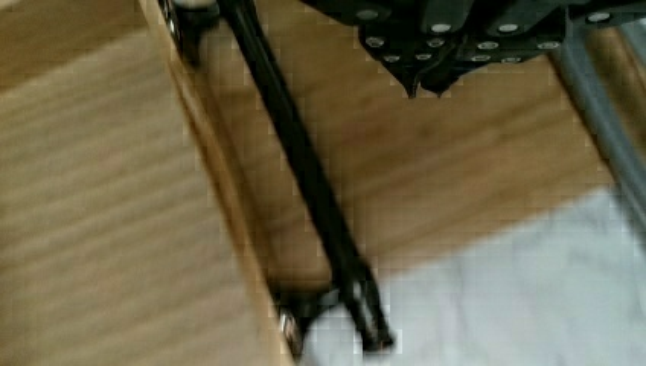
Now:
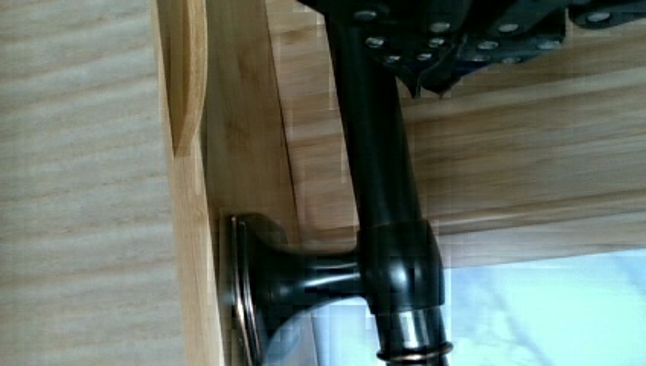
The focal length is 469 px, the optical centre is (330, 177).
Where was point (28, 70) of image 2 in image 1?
[18, 240]
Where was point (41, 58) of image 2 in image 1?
[28, 229]
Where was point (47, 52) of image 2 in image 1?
[32, 224]
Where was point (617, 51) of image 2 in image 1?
[387, 161]
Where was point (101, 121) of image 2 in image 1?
[85, 263]
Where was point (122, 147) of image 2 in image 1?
[104, 277]
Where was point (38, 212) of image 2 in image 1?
[49, 338]
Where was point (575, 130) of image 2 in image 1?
[375, 207]
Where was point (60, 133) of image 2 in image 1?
[54, 279]
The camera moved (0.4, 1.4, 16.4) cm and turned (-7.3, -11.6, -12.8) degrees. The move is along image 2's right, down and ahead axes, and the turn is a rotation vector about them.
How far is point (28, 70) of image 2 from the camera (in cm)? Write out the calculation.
Match in image 1: (18, 240)
Lens distortion: small
Corrected for the turn = (18, 240) rotated by (7.3, 11.6, 12.8) degrees = (141, 123)
Disparity in x = 141 − 28 = 113 px
Pixels from centre = 141 − 330 = -189 px
Depth = (focal length × move right − pixels from centre × move ahead) / disparity = (469 × 0.4 − (-189) × 16.4) / 113 = (187.6 − (-3099.6)) / 113 = 3287.2 / 113 = 29.1 cm
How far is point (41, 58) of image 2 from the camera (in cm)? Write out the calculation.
Match in image 1: (28, 229)
Lens distortion: small
Corrected for the turn = (28, 229) rotated by (7.3, 11.6, 12.8) degrees = (150, 116)
Disparity in x = 150 − 41 = 109 px
Pixels from centre = 150 − 330 = -180 px
Depth = (focal length × move right − pixels from centre × move ahead) / disparity = (469 × 0.4 − (-180) × 16.4) / 109 = (187.6 − (-2952)) / 109 = 3139.6 / 109 = 28.8 cm
